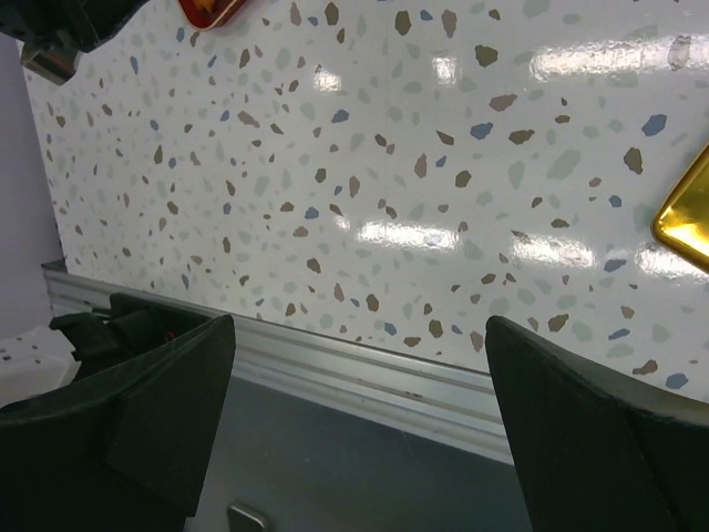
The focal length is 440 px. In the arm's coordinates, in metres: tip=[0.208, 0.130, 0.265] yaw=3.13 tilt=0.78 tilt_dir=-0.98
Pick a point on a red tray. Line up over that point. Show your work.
Red tray: pixel (205, 21)
Spot straight below the gripper: (510, 224)
Error right in the picture ≈ -0.316 m
Error up in the picture ≈ 0.192 m
Picture right, in the arm's axes = (cos(yaw), sin(yaw)) = (cos(3.13), sin(3.13)) = (-1.000, 0.012)
Picture up, in the arm's axes = (-sin(yaw), cos(yaw)) = (-0.012, -1.000)
Move = error right × picture right + error up × picture up = -0.316 × (-1.000, 0.012) + 0.192 × (-0.012, -1.000) = (0.314, -0.196) m
New position = tip + move = (0.208, 0.130) + (0.314, -0.196) = (0.522, -0.066) m
Distance to move = √(0.314² + (-0.196)²) = 0.370 m
Lined up before moving (within 0.02 m)? 0.370 ≥ 0.02, so no
